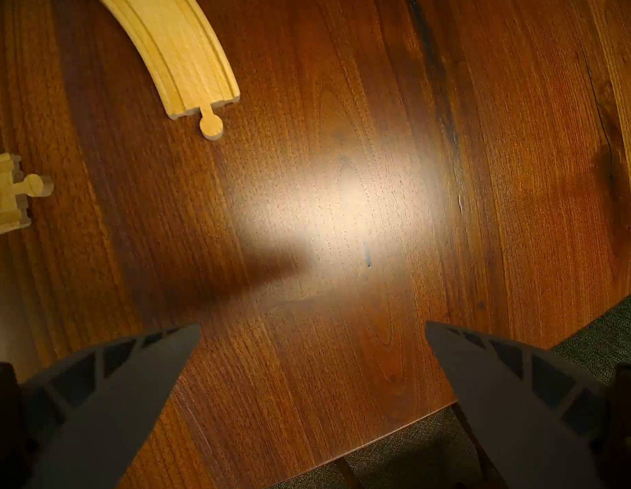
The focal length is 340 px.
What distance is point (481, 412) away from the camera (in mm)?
80

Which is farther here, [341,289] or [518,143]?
[518,143]

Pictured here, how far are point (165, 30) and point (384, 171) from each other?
14.7 centimetres

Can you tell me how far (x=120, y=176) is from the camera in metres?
0.172

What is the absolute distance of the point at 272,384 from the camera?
0.208m

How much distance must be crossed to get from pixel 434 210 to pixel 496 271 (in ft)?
0.234

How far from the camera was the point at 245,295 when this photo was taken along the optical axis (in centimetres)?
19.7

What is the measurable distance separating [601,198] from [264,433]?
1.092ft

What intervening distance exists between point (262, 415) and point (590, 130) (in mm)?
341

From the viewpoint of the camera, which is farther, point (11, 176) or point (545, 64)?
point (545, 64)

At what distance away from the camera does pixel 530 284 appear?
25.0cm

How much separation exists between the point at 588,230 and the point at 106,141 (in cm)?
36.3

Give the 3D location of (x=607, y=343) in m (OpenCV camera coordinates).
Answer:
(0.479, 0.163, 0.477)

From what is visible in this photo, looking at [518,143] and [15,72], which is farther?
[518,143]

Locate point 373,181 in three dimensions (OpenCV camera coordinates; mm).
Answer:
(36, -39, 208)

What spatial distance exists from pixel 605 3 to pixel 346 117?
0.313 meters

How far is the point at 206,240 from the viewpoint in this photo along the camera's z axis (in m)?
0.188

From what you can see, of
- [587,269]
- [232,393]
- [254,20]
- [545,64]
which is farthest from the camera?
[587,269]

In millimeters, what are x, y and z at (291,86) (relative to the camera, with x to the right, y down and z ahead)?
(-14, -92, 189)

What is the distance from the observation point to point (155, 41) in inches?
6.22

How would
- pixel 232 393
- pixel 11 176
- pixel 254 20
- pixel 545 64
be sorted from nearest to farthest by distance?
pixel 11 176, pixel 254 20, pixel 232 393, pixel 545 64

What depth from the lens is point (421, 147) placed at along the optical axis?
0.213m

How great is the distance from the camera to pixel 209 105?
16.9cm
